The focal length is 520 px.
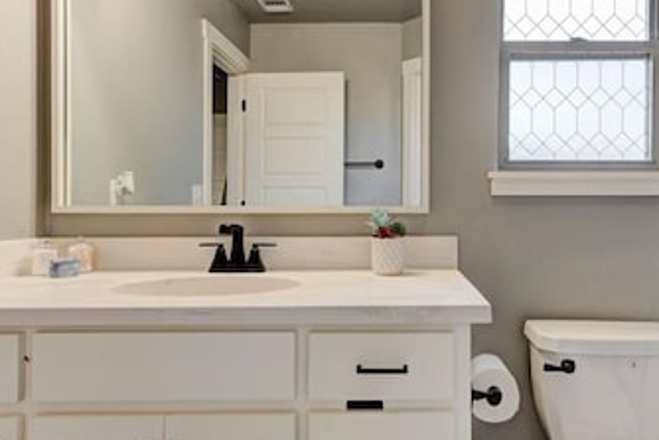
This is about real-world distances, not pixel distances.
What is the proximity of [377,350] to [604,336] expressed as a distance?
0.67 meters

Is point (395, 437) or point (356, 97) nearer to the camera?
point (395, 437)

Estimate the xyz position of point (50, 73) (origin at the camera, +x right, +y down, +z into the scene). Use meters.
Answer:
(-0.78, -0.42, 1.60)

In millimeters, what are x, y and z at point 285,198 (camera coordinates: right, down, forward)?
(-117, -65, 1528)

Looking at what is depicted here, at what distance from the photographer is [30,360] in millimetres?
1055

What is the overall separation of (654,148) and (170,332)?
1422 millimetres

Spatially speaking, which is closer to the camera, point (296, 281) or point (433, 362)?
point (433, 362)

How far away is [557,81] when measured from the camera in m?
1.50

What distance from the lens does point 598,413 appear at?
1.23 meters

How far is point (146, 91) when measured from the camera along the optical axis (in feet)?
5.22

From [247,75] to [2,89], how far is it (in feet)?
2.00

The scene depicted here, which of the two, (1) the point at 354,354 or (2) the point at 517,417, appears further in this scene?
(2) the point at 517,417

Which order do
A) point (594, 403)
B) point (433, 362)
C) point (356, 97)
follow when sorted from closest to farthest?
1. point (433, 362)
2. point (594, 403)
3. point (356, 97)

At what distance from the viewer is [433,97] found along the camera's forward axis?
1.48m

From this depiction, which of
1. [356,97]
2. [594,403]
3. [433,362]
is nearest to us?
[433,362]

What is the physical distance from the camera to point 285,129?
1.51m

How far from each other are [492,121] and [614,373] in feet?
2.48

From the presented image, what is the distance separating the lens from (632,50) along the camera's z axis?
4.76 feet

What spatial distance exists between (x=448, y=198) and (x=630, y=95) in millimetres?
659

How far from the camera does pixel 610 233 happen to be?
55.6 inches

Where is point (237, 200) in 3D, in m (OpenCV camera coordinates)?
(-0.25, -0.06, 1.55)

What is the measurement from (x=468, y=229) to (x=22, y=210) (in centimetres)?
124

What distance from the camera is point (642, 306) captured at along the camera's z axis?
139 centimetres
